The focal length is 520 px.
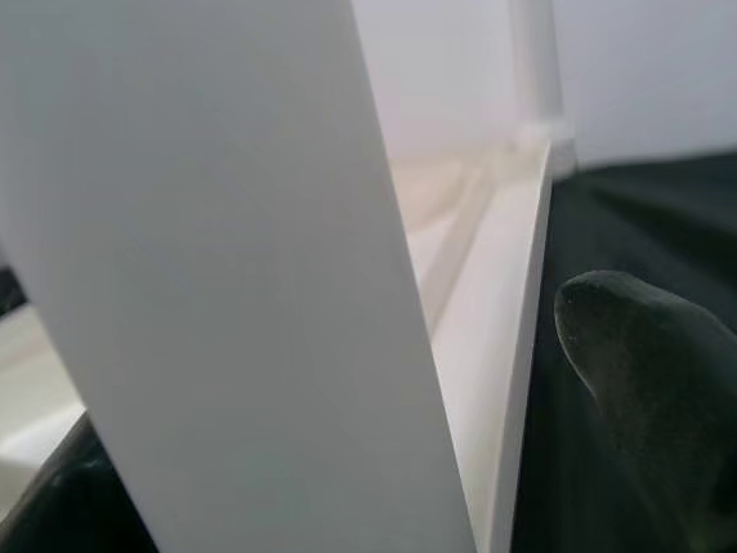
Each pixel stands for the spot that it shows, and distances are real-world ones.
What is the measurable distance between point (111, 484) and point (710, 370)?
0.241ft

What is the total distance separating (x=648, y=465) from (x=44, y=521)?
0.075 meters

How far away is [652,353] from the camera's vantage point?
0.237 ft

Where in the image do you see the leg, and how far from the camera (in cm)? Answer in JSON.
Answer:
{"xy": [231, 257], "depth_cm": 5.9}

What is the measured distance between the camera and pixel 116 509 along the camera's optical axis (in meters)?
0.061

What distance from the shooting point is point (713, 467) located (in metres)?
0.061

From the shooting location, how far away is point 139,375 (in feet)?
0.201

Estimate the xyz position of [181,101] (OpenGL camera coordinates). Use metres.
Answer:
(-0.020, 0.019, -0.056)

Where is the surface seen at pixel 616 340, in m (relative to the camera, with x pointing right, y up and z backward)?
(0.038, -0.010, -0.080)

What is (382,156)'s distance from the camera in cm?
6.8

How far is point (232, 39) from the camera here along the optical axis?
55 millimetres

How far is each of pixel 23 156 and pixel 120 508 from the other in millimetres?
42

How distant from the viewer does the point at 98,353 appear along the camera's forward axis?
0.200 feet

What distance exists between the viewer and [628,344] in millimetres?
77
